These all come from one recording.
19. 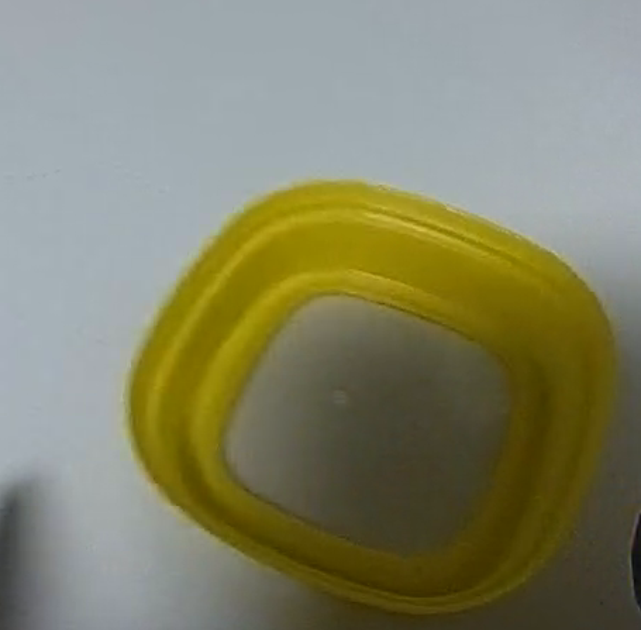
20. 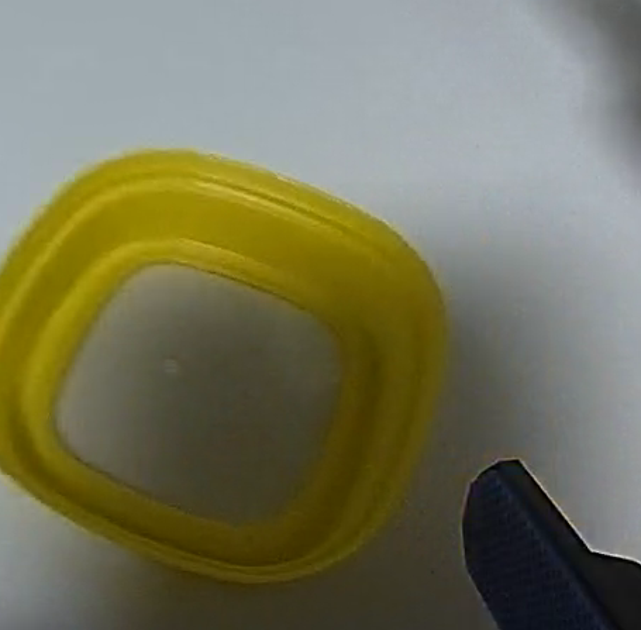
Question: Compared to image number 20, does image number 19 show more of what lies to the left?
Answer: yes

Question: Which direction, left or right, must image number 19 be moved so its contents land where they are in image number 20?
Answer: left

